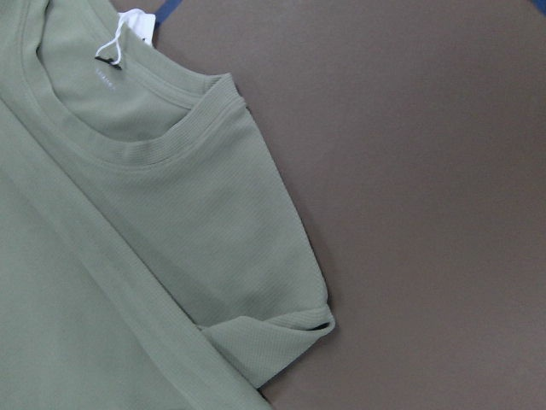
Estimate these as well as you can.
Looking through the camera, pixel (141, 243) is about 29.5 cm away.
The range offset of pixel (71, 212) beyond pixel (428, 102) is 4.9 cm.
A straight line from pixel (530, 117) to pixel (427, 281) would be 11.9 cm long.
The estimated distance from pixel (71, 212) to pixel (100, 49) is 12.6 cm.
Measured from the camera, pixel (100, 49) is 29.8 cm away.
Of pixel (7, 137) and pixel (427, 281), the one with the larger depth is pixel (7, 137).
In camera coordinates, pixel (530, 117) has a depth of 24.2 cm.
